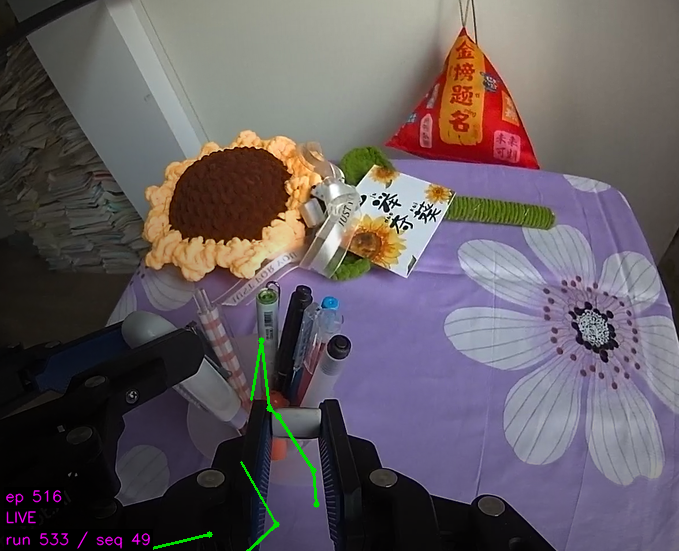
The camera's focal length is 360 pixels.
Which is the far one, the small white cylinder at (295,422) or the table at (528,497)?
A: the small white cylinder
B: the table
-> B
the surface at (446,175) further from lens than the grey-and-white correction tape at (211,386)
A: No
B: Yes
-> B
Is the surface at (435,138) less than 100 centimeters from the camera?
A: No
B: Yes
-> B
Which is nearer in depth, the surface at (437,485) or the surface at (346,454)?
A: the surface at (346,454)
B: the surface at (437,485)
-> A
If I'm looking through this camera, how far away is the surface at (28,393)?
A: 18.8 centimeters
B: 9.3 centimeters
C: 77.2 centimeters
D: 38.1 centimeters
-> B
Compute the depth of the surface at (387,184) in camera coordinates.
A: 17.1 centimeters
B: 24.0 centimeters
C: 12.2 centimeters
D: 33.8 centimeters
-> D
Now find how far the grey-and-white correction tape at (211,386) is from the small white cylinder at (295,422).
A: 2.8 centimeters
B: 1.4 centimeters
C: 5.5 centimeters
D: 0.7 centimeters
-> C
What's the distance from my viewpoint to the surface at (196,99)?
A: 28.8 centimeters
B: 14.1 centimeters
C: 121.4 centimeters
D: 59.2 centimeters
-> D
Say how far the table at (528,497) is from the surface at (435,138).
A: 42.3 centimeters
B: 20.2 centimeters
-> A
